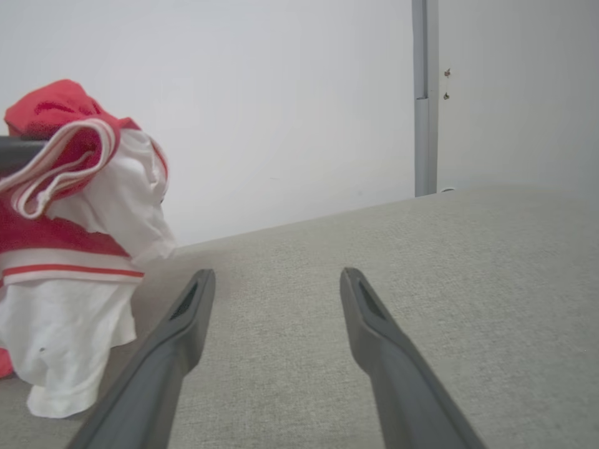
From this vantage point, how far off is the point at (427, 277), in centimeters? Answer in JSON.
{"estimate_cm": 27.6}
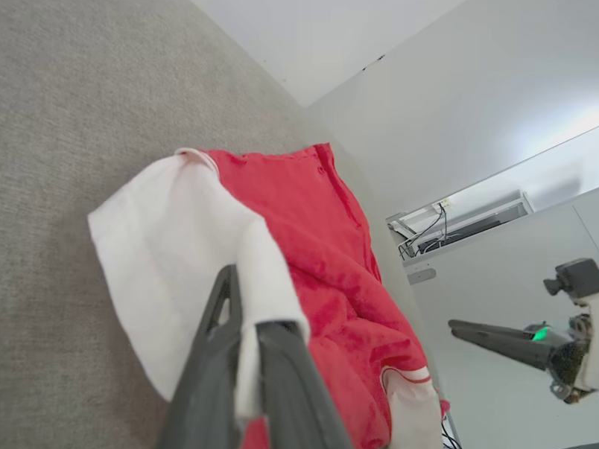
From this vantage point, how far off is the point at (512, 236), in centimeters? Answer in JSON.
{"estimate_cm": 143.8}
